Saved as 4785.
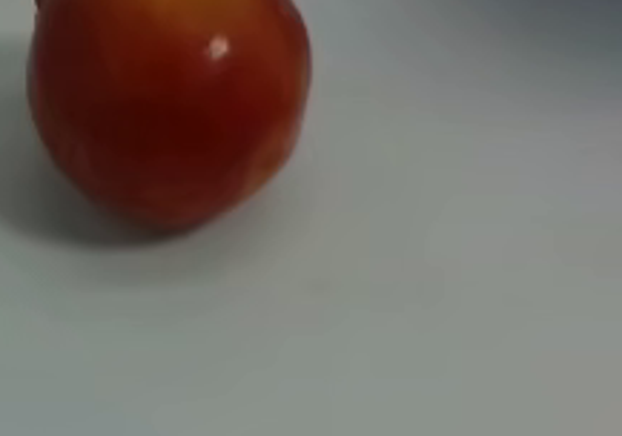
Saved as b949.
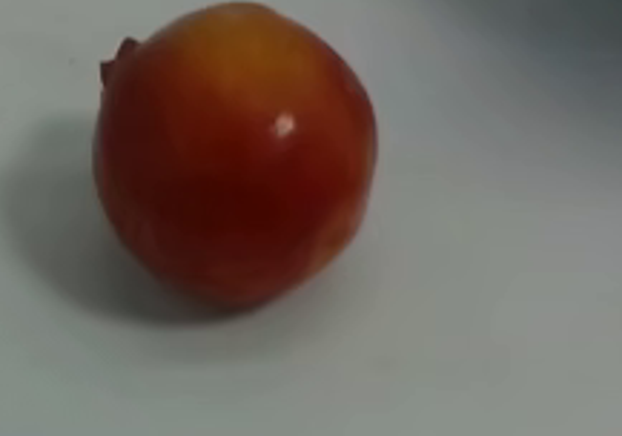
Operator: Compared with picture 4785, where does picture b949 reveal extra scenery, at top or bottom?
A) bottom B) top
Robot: B
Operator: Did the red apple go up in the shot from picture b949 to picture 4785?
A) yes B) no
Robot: A
